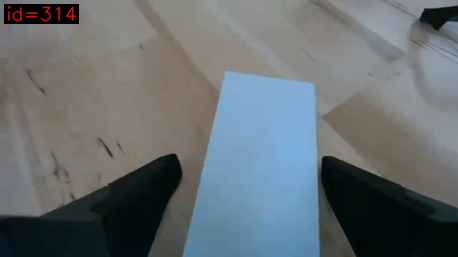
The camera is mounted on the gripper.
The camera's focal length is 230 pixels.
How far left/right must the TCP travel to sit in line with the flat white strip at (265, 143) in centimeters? 0.6 centimetres right
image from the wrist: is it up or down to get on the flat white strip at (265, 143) up
